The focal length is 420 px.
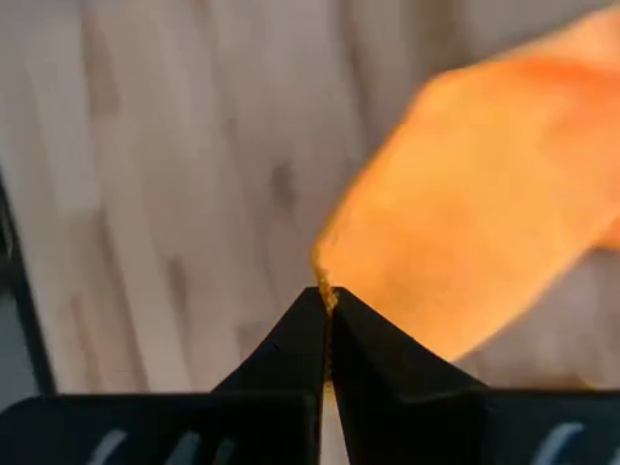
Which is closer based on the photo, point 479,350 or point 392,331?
point 392,331

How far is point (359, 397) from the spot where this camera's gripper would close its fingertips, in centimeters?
3.7

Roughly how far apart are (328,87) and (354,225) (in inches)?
4.05

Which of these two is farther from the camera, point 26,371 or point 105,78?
point 26,371

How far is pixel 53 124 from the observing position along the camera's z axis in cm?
34.7

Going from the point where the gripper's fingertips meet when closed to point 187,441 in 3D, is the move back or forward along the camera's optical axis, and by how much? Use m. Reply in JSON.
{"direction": "back", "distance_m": 0.074}

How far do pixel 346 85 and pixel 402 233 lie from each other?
0.114 m

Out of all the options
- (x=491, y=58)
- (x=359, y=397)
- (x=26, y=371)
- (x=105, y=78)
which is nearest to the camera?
(x=359, y=397)

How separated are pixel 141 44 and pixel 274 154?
142 mm

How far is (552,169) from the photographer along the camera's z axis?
0.278 metres

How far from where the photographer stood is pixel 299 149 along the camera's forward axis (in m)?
0.315

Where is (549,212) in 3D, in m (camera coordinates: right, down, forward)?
(0.156, -0.013, 0.281)

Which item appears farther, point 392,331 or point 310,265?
point 310,265

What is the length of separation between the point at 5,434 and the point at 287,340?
0.046 meters

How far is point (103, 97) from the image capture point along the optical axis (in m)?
0.338

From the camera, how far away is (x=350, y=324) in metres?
0.082

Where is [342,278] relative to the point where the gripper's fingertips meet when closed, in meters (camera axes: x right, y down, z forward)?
(0.019, 0.015, 0.202)

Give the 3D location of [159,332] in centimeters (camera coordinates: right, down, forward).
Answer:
(-12.7, 8.4, 34.6)

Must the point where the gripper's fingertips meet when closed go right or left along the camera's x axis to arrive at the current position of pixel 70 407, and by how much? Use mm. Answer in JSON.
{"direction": "left", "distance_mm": 24}

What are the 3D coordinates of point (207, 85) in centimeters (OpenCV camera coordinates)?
(-8.0, -11.4, 32.3)

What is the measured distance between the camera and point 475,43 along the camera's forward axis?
0.290 metres

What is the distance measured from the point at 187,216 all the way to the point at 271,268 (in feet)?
0.263

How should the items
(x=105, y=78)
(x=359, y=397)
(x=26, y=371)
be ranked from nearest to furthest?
(x=359, y=397) < (x=105, y=78) < (x=26, y=371)

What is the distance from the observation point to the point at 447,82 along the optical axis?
28.9 centimetres

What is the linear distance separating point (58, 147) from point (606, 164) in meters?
0.411

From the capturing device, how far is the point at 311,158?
0.314 meters

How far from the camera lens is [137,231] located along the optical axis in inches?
13.47
